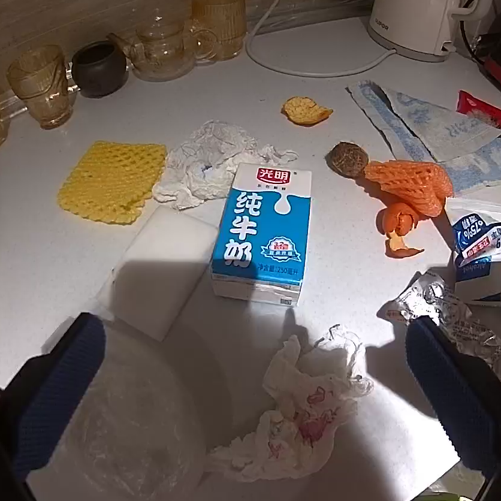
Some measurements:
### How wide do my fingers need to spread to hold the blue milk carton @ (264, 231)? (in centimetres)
6.4 cm.

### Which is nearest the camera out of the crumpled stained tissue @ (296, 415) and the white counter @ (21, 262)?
The crumpled stained tissue.

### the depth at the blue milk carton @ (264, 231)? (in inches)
10.4 in.

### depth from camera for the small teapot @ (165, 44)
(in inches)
16.4 in.

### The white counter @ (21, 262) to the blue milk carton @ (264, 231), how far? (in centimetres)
23.1 cm.

